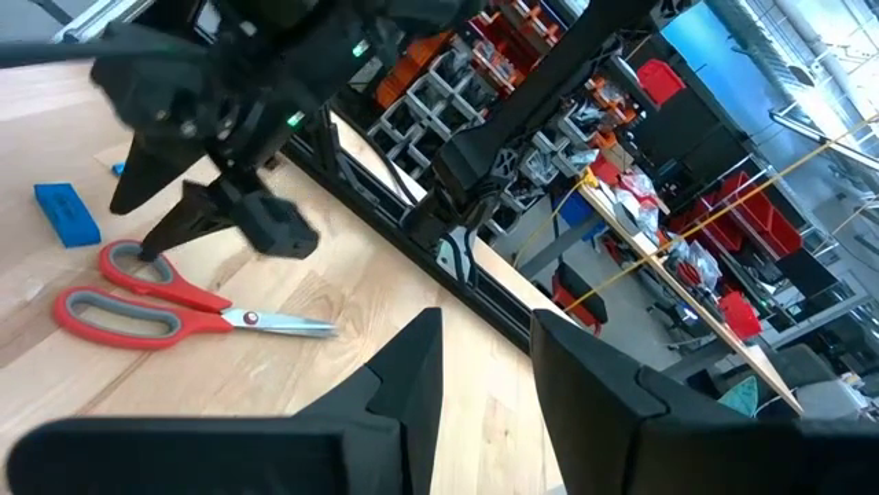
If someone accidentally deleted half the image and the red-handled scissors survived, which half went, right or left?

Right

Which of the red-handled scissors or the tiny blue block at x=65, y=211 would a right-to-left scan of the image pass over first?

The red-handled scissors

